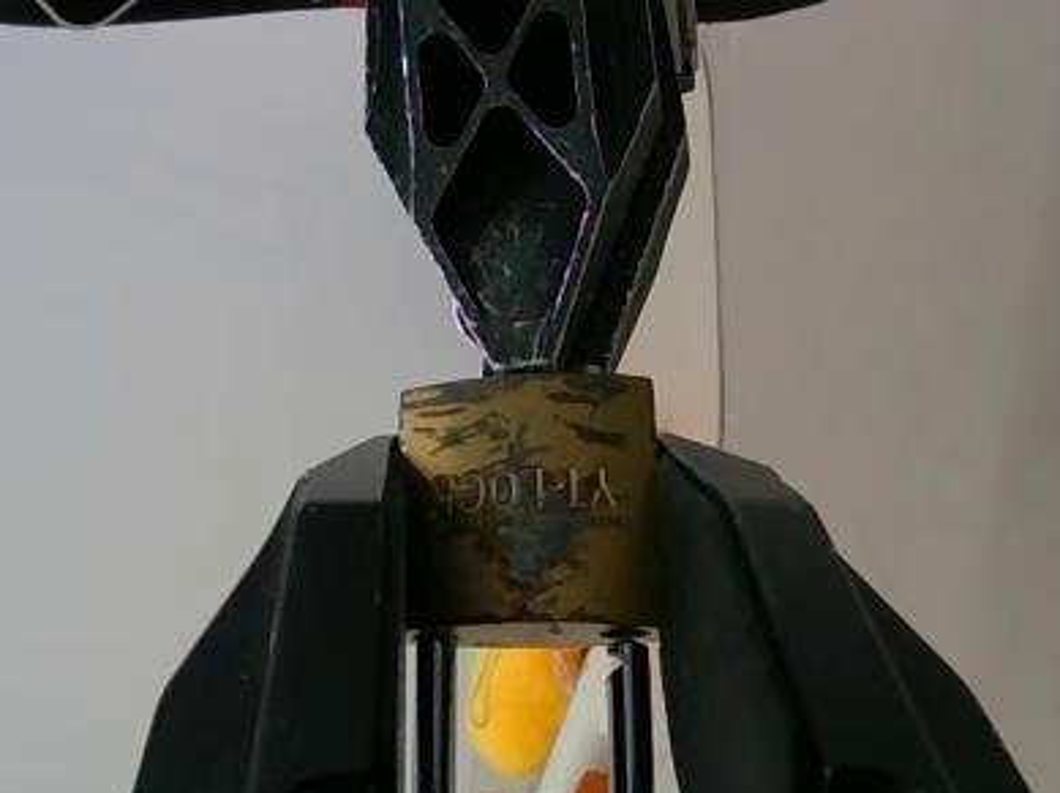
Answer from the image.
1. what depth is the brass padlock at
9.0 centimetres
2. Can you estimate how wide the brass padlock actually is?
2.0 centimetres
